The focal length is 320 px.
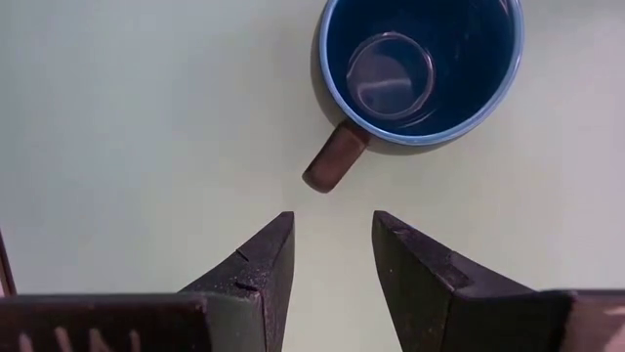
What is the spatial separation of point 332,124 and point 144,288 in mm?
228

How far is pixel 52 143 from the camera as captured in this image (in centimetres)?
28.3

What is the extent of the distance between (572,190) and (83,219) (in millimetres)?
407

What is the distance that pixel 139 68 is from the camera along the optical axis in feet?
0.86

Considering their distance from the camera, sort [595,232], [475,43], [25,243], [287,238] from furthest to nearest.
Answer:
[25,243] > [595,232] > [475,43] > [287,238]

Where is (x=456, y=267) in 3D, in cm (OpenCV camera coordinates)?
(3.1, 2.0, 6.9)

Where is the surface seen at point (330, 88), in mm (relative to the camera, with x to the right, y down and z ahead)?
(8, -37, 135)

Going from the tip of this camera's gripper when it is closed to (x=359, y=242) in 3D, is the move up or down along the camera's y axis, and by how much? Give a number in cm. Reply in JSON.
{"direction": "down", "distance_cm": 3.4}

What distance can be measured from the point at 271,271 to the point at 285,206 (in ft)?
0.65

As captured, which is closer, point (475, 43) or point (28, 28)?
point (475, 43)

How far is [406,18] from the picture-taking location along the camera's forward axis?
196 mm

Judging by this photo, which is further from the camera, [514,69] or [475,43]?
[475,43]

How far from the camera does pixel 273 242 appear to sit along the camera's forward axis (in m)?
0.08

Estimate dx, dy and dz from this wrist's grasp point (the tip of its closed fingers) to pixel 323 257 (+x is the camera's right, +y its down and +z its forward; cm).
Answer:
(-0.1, 4.8, 15.4)

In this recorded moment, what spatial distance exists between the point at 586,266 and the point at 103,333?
1.015 ft

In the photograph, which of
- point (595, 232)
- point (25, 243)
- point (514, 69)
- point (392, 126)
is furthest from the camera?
point (25, 243)

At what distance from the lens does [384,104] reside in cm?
21.9

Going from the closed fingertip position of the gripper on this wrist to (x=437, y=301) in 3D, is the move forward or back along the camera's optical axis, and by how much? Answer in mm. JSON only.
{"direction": "back", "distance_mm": 43}

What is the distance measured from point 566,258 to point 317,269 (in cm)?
19.0

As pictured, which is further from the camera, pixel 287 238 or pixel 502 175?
pixel 502 175

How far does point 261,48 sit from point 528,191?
9.00 inches

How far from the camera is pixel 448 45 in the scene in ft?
0.61

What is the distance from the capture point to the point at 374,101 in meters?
0.22

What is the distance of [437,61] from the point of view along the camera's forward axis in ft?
0.67

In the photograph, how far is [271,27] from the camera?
0.798ft

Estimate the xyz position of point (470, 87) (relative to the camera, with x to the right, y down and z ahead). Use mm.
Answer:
(81, -45, 162)

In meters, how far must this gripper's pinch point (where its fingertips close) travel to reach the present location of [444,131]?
0.06
